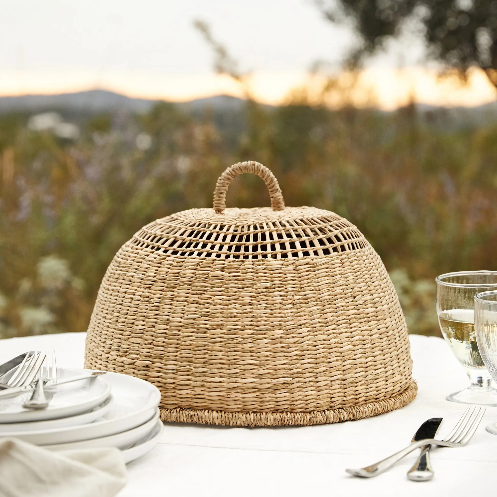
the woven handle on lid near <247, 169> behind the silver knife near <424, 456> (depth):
0.296 meters
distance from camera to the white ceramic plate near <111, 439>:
0.987 meters
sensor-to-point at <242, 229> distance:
1.248 meters
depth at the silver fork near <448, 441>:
1.068 meters
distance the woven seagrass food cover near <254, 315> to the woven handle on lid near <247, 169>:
0.224 meters
